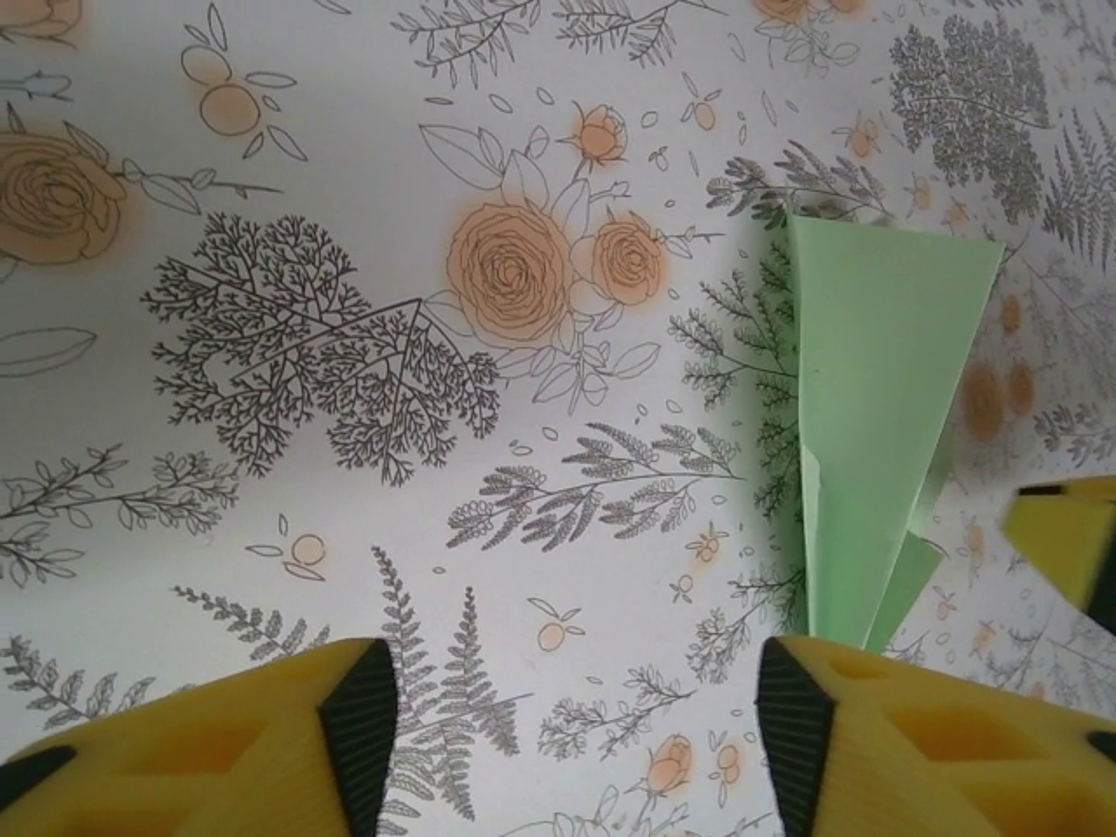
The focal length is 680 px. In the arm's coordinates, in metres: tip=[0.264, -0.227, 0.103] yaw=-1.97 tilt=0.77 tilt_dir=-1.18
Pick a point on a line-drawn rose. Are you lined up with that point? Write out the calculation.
Line-drawn rose: at (60, 201)
Where the gripper would land if lowered straight down: (374, 581)
Gap right in the image ~ -0.065 m
Gap up in the image ~ 0.083 m
Image right, in the arm's axes = (cos(yaw), sin(yaw)) = (cos(-1.97), sin(-1.97)) = (-0.389, -0.921)
Image up, in the arm's axes = (-sin(yaw), cos(yaw)) = (0.921, -0.389)
Move = gap right * image right + gap up * image up = -0.065 * (-0.389, -0.921) + 0.083 * (0.921, -0.389) = (0.102, 0.028) m
Goal = tip + move = (0.264, -0.227) + (0.102, 0.028) = (0.366, -0.199) m
Length of the move = sqrt(0.102**2 + 0.028**2) = 0.106 m
Lined up (within 0.02 m)? 0.106 >= 0.02, so no
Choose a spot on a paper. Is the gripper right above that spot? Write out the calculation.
Paper: at (890, 297)
Where the gripper would land if lowered straight down: (374, 581)
Gap right in the image ~ 0.170 m
Gap up in the image ~ 0.084 m
Image right, in the arm's axes = (cos(yaw), sin(yaw)) = (cos(-1.97), sin(-1.97)) = (-0.389, -0.921)
Image up, in the arm's axes = (-sin(yaw), cos(yaw)) = (0.921, -0.389)
Move = gap right * image right + gap up * image up = 0.170 * (-0.389, -0.921) + 0.084 * (0.921, -0.389) = (0.011, -0.189) m
Goal = tip + move = (0.264, -0.227) + (0.011, -0.189) = (0.275, -0.416) m
Length of the move = sqrt(0.011**2 + (-0.189)**2) = 0.189 m
Lined up (within 0.02 m)? 0.189 >= 0.02, so no
